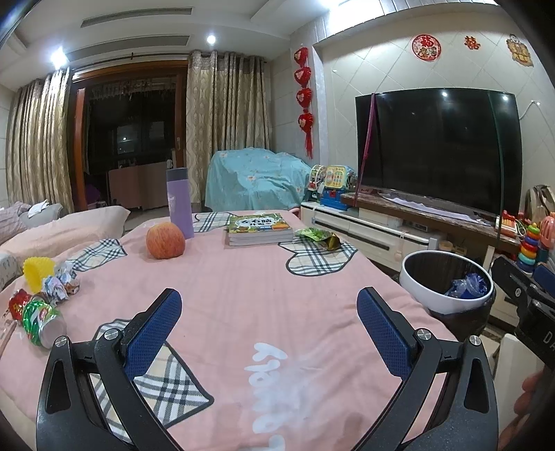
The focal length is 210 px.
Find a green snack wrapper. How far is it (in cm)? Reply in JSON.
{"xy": [317, 236], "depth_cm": 48.0}
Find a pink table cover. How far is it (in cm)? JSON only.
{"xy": [242, 295], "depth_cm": 31.9}
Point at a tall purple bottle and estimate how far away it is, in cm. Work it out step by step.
Pixel: (179, 203)
Opposite edges: (168, 205), (191, 202)
Span in pixels = √((191 - 168)² + (205 - 202)²) = 23 px
Real span ≈ 6.1 cm
Distance from the camera = focal length × real span / span in pixels = 210 × 6.1 / 23 = 55.7 cm
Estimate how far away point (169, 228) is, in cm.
45.2
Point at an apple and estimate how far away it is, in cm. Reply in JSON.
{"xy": [165, 240], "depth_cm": 43.4}
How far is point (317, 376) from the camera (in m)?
0.172
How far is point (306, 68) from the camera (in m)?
1.713
